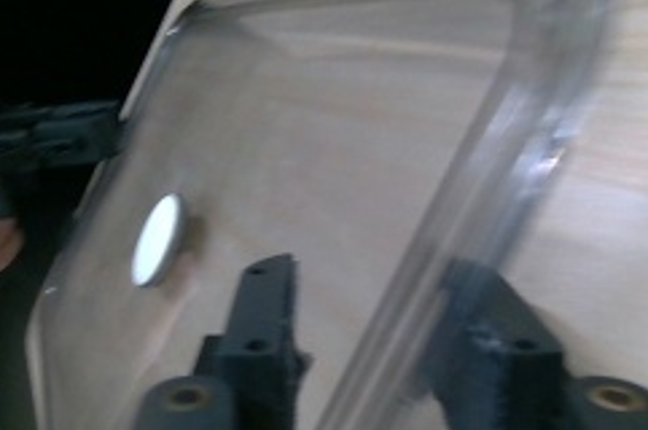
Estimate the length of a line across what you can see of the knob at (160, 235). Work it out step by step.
Real span ≈ 3.8 cm
Edges: (144, 285), (175, 193)
Span in the image = √((175 − 144)² + (285 − 193)²) = 97 px
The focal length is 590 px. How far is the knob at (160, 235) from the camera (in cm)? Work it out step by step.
Depth = focal length × real span / span in the image = 590 × 3.8 / 97 = 23.1 cm
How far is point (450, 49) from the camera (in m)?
0.138
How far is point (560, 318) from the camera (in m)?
0.093
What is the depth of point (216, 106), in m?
0.248
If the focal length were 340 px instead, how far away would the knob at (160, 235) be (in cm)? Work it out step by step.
Depth = focal length × real span / span in the image = 340 × 3.8 / 97 = 13.3 cm
